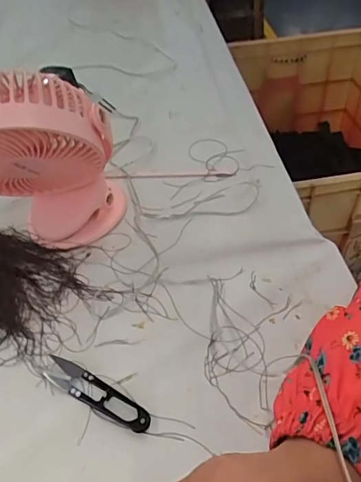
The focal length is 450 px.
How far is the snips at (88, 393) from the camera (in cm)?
36.0
